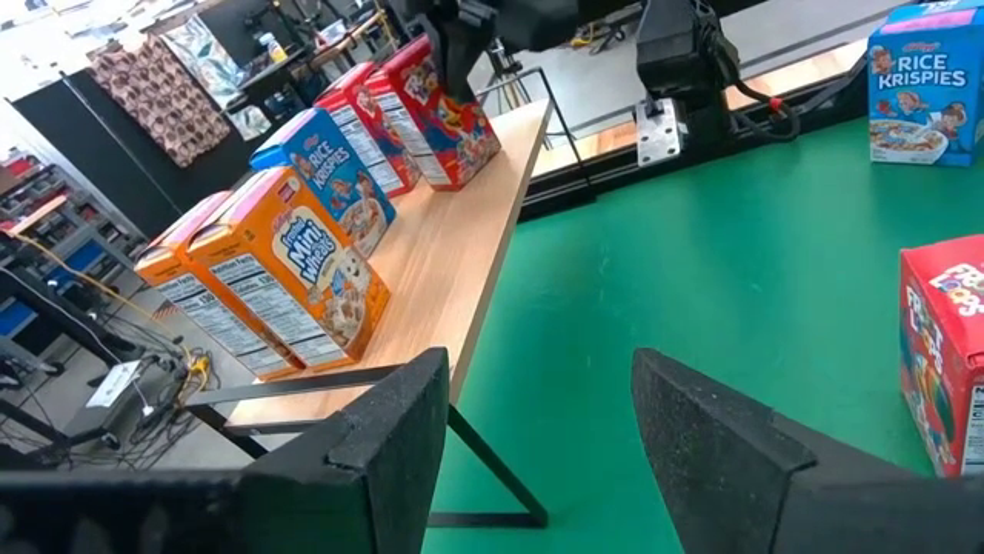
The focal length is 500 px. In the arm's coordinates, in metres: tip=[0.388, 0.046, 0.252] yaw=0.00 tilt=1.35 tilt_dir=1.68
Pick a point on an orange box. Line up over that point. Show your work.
Orange box: pixel (271, 245)
Spot straight below the gripper: below the picture
Offset right in the picture ≈ -0.160 m
Offset up in the picture ≈ 0.174 m
Picture right, in the arm's axes = (cos(yaw), sin(yaw)) = (cos(0.00), sin(0.00)) = (1.000, 0.000)
Picture up, in the arm's axes = (-sin(yaw), cos(yaw)) = (0.000, 1.000)
Move = offset right × picture right + offset up × picture up = -0.160 × (1.000, 0.000) + 0.174 × (0.000, 1.000) = (-0.160, 0.174) m
Goal = tip + move = (0.388, 0.046) + (-0.160, 0.174) = (0.228, 0.220) m
Length of the move = √((-0.160)² + 0.174²) = 0.236 m
Already lined up (within 0.02 m)? 0.236 ≥ 0.02, so no
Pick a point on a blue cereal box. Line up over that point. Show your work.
Blue cereal box: pixel (309, 146)
Spot straight below the gripper: below the picture
Offset right in the picture ≈ -0.181 m
Offset up in the picture ≈ 0.330 m
Picture right, in the arm's axes = (cos(yaw), sin(yaw)) = (cos(0.00), sin(0.00)) = (1.000, 0.000)
Picture up, in the arm's axes = (-sin(yaw), cos(yaw)) = (0.000, 1.000)
Move = offset right × picture right + offset up × picture up = -0.181 × (1.000, 0.000) + 0.330 × (0.000, 1.000) = (-0.181, 0.330) m
Goal = tip + move = (0.388, 0.046) + (-0.181, 0.330) = (0.207, 0.376) m
Length of the move = √((-0.181)² + 0.330²) = 0.376 m
Already lined up (within 0.02 m)? 0.376 ≥ 0.02, so no
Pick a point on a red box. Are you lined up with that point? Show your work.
Red box: pixel (442, 128)
Spot straight below the gripper: below the picture
Offset right in the picture ≈ -0.082 m
Offset up in the picture ≈ 0.372 m
Picture right, in the arm's axes = (cos(yaw), sin(yaw)) = (cos(0.00), sin(0.00)) = (1.000, 0.000)
Picture up, in the arm's axes = (-sin(yaw), cos(yaw)) = (0.000, 1.000)
Move = offset right × picture right + offset up × picture up = -0.082 × (1.000, 0.000) + 0.372 × (0.000, 1.000) = (-0.082, 0.372) m
Goal = tip + move = (0.388, 0.046) + (-0.082, 0.372) = (0.306, 0.418) m
Length of the move = √((-0.082)² + 0.372²) = 0.381 m
Lined up (within 0.02 m)? 0.381 ≥ 0.02, so no
